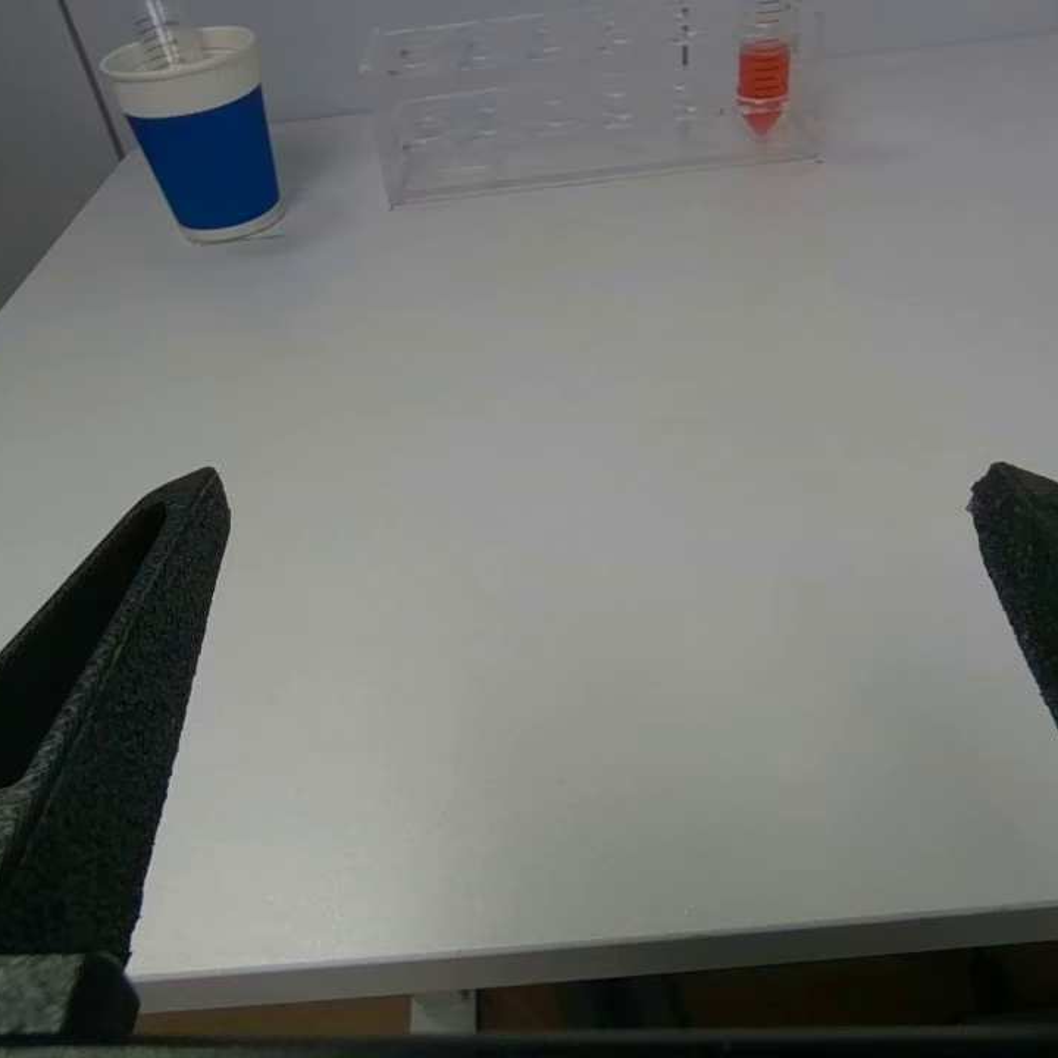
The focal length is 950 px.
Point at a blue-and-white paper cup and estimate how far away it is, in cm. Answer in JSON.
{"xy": [194, 100], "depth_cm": 47.0}
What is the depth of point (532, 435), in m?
0.354
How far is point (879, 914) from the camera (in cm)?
20.6
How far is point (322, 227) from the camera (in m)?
0.522
